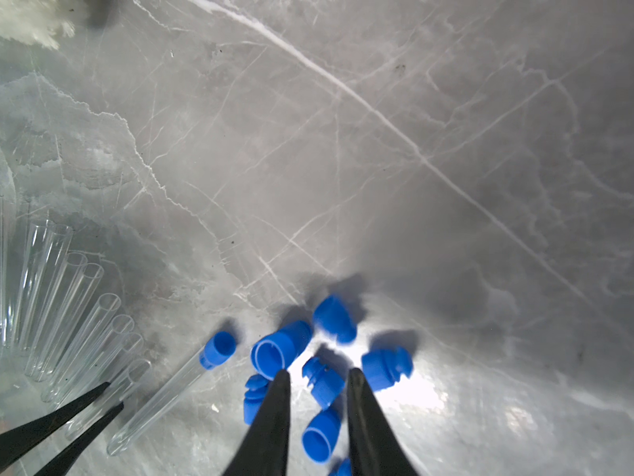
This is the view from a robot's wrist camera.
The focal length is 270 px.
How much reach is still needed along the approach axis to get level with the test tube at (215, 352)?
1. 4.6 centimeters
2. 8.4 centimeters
1. 4.6 centimeters

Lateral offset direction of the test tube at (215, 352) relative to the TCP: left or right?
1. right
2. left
2. left

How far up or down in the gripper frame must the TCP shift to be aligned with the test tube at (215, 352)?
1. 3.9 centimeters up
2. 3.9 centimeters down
2. 3.9 centimeters down

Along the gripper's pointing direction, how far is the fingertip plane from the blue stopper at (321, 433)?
1.1 centimeters.

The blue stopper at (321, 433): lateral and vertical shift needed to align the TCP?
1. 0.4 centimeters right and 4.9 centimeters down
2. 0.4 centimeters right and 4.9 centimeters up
1. 0.4 centimeters right and 4.9 centimeters down

